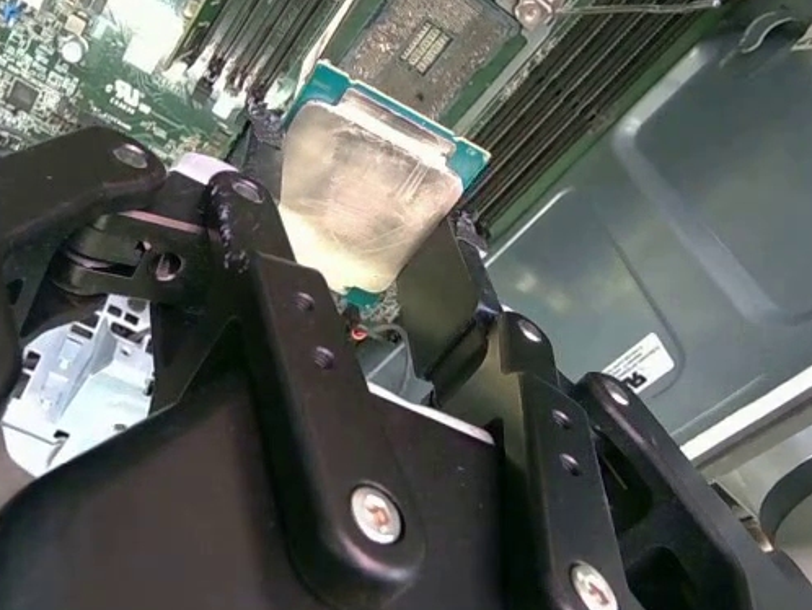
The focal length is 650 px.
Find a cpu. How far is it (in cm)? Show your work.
Location: (364, 185)
Opposite edges: (282, 147), (429, 232)
Size in the image = √((429 − 282)² + (232 − 147)²) = 170 px
True size ≈ 4.0 cm
Distance = focal length × true size ÷ size in the image = 650 × 4.0 ÷ 170 = 15.3 cm
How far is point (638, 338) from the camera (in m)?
0.221
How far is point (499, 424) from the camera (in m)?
0.095
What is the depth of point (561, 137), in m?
0.284
